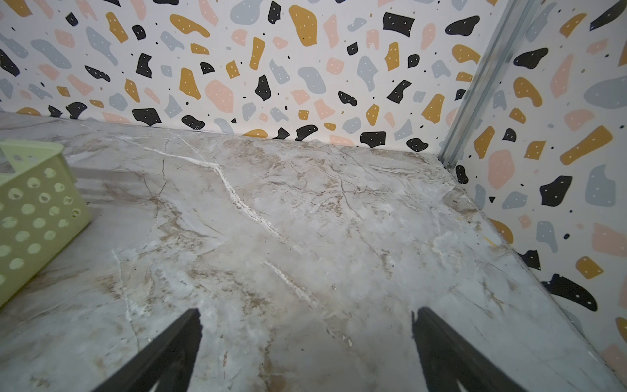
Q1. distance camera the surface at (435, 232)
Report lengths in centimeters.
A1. 28.5cm.

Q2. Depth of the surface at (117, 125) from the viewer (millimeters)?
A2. 436mm.

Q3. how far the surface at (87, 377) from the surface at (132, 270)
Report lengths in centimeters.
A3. 8.0cm.

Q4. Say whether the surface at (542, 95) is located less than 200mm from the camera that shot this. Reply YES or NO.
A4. NO.

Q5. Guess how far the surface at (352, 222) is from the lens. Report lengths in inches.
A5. 11.3in.

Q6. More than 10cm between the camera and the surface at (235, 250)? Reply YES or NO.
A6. YES.

